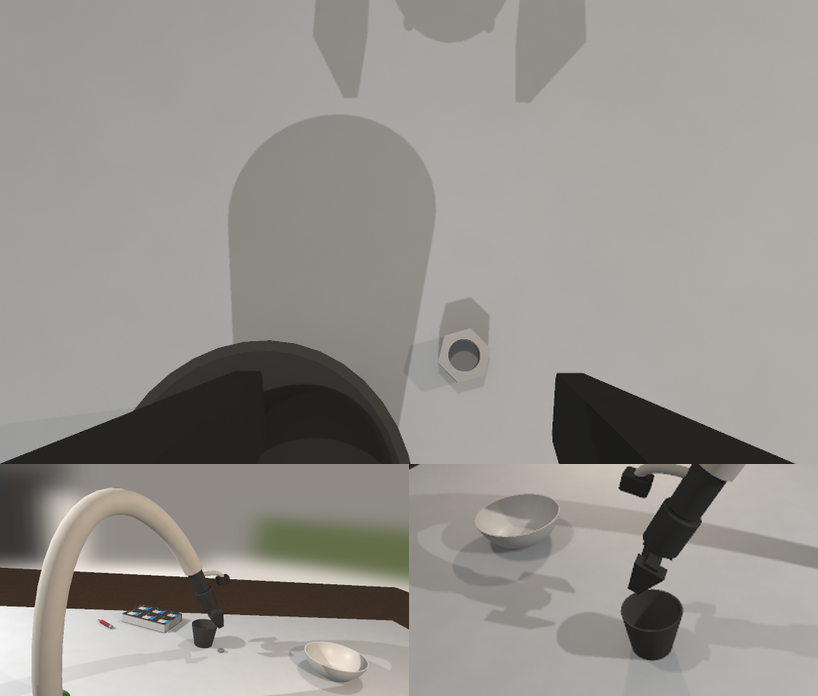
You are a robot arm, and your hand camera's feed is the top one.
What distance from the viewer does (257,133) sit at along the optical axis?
0.845 ft

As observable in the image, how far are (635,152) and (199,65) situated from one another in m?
0.218

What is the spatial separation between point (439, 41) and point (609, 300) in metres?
0.149

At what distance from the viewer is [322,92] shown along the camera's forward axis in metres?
0.262

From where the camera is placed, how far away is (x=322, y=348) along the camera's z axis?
0.751ft

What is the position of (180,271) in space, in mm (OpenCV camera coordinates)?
(-104, 18, 241)

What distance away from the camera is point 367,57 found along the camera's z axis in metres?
0.266

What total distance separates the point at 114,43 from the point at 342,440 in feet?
0.756

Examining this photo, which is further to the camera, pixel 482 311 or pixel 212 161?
pixel 212 161

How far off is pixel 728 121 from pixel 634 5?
7.5 centimetres

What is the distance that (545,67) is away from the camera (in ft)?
0.850

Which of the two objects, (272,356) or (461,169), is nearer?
(272,356)

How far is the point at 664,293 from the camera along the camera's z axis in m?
0.227

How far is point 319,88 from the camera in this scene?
0.861 ft

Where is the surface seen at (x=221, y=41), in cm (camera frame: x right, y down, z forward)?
(-9.7, -9.8, 27.3)

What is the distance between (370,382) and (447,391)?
0.105 ft

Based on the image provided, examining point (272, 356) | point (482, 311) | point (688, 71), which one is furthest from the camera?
point (688, 71)

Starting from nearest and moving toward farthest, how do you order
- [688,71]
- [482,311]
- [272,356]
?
[272,356], [482,311], [688,71]

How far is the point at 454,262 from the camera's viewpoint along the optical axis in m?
0.236

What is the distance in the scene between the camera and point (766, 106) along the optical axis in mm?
248

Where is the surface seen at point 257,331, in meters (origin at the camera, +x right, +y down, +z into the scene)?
(-0.066, 0.044, 0.232)

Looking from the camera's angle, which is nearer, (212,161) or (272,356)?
(272,356)

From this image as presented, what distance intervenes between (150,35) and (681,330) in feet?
0.960
